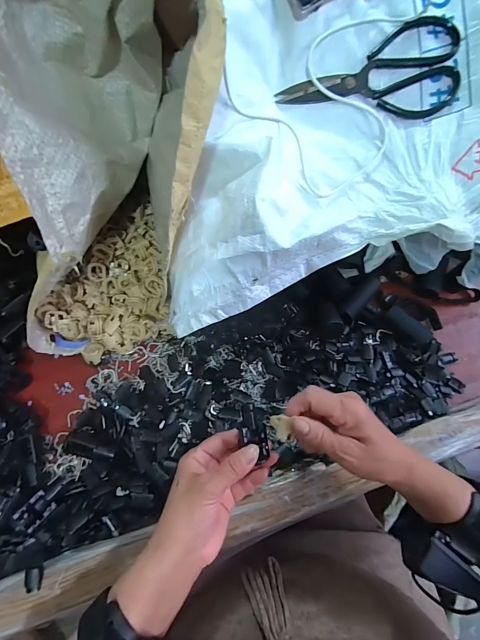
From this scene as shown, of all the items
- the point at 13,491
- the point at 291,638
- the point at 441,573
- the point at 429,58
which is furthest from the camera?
the point at 429,58

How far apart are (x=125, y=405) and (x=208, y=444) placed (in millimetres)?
131

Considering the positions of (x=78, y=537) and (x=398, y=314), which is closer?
(x=78, y=537)

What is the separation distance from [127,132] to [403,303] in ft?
1.40

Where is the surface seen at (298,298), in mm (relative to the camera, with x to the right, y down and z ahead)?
(77, -29, 412)

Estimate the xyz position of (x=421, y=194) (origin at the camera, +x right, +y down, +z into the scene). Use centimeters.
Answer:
(20.2, -14.0, 34.8)

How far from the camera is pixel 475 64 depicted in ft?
1.15

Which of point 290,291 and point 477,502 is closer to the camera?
point 477,502

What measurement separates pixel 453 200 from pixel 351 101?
0.547 ft

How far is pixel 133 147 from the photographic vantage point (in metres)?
0.35

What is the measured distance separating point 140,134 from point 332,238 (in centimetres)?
25.2

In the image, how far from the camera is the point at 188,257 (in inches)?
13.70

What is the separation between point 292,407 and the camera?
271mm

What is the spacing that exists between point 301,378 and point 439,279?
0.822 feet

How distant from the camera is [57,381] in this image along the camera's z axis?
1.262 feet

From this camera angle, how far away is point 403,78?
1.195ft

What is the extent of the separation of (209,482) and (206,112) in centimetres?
30.2

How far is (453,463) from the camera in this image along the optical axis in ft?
2.42

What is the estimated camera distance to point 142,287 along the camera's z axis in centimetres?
39.1

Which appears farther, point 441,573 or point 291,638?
point 291,638

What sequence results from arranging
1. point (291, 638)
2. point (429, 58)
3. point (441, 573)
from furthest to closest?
point (429, 58)
point (291, 638)
point (441, 573)

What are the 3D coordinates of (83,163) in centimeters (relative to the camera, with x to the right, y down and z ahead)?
(-14.9, -14.9, 29.6)

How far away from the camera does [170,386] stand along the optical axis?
378 millimetres
